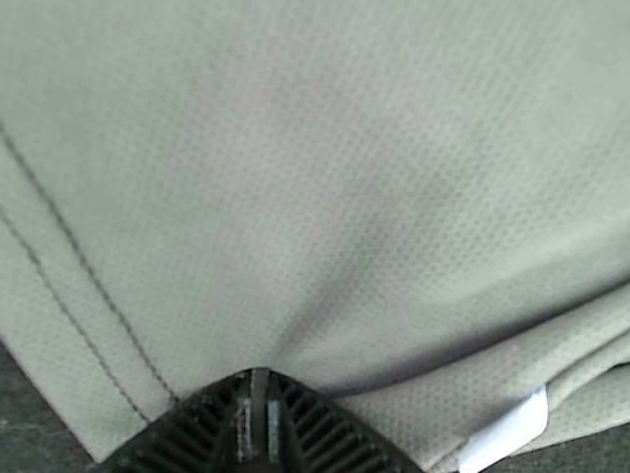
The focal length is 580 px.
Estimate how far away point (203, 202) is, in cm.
13.4
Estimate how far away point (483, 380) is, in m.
0.152
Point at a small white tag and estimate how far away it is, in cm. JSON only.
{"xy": [505, 435], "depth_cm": 15.4}
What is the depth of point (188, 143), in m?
0.128
